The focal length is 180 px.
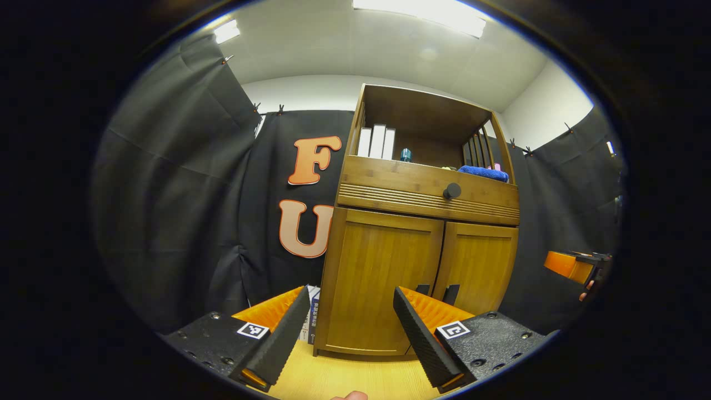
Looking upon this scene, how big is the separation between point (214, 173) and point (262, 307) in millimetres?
885

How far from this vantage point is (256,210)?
87.6cm

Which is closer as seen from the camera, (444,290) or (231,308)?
(444,290)

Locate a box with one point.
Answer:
(308, 319)

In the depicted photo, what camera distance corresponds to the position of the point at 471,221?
1.323 ft

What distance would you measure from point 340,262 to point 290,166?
708 mm

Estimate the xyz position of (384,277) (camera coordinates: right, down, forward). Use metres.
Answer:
(0.072, 0.205, 0.396)

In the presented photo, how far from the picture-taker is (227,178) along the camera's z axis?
76.0cm

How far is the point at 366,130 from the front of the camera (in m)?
0.588

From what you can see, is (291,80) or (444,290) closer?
(444,290)

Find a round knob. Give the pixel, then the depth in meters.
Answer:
[451,191], 0.389 meters

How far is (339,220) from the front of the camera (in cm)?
42.7

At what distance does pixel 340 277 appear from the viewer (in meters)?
0.397

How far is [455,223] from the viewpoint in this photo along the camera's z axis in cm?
40.1

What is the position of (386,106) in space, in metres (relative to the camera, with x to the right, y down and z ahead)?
(0.148, -0.506, 0.694)

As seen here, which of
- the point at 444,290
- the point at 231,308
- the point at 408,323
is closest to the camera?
the point at 408,323

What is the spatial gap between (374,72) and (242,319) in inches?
110.26

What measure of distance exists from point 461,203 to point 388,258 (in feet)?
0.834

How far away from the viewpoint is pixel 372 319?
1.217ft
